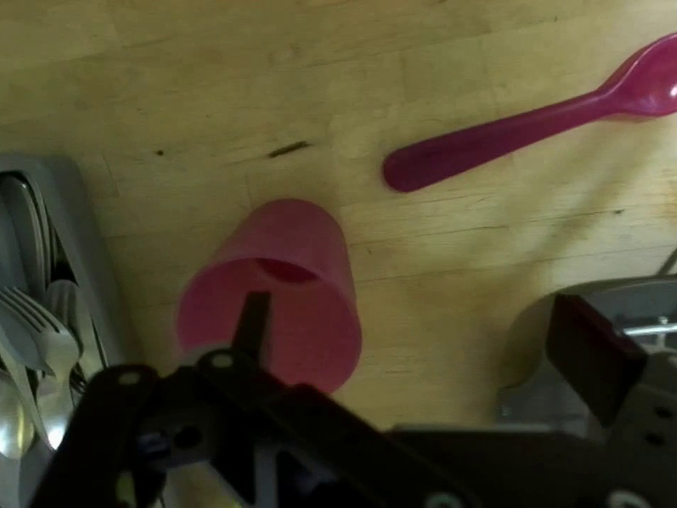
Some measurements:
> Which one's nearer, the surface at [371, 307] or the pink plastic spoon located at [560, 117]?
the pink plastic spoon located at [560, 117]
> depth check: the surface at [675, 341] beyond the surface at [262, 396]?
yes
> What's the depth of the grey cutlery tray located at [81, 226] in this frame?
25.4cm
> Which one is deeper in the image, the surface at [484, 221] or the surface at [525, 37]?
the surface at [484, 221]
> dist the grey cutlery tray located at [81, 226] to the pink plastic spoon located at [560, 117]?
23.5cm
> Camera distance of the surface at [611, 386]?
13.2cm
